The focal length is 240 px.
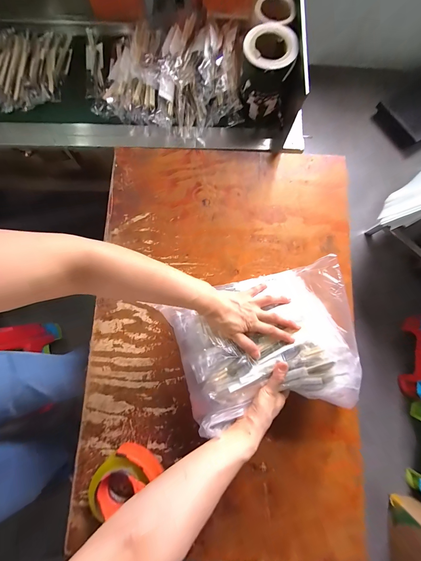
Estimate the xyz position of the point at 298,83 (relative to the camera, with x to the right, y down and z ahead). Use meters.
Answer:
(0.211, -0.473, 0.579)

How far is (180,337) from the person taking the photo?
1.520 feet

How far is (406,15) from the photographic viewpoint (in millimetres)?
1207

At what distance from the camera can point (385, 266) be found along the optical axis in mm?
1250

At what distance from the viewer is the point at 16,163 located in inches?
28.64

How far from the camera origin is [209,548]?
1.593 ft

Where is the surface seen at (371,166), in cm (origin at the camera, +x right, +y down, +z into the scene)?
(94.9, -67.4, 142.4)

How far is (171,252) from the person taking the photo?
0.586 metres

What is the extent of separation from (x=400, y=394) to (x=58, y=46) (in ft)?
6.319

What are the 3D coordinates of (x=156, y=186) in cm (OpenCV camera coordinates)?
(-13.8, -23.8, 61.5)

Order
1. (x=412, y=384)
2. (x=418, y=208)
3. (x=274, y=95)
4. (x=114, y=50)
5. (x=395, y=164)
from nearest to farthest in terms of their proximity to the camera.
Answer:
(x=274, y=95) < (x=114, y=50) < (x=418, y=208) < (x=412, y=384) < (x=395, y=164)

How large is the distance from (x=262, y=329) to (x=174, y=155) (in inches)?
19.77

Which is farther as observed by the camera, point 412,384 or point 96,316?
point 412,384

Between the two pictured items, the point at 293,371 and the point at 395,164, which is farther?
the point at 395,164

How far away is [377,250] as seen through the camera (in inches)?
49.81

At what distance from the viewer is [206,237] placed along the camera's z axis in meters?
0.592

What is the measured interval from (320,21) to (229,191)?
1373 mm

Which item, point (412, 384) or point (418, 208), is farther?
point (412, 384)

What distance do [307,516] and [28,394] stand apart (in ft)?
2.068

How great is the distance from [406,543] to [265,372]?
122.5 centimetres

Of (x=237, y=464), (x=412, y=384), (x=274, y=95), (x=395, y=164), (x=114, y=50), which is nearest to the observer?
(x=237, y=464)

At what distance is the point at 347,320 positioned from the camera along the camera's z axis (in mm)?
431

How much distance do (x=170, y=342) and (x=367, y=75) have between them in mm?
1817
